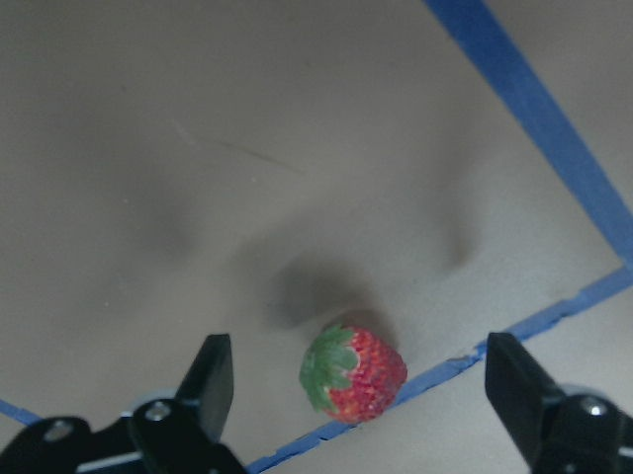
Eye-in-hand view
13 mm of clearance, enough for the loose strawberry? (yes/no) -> No
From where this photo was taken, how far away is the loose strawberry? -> 146 mm
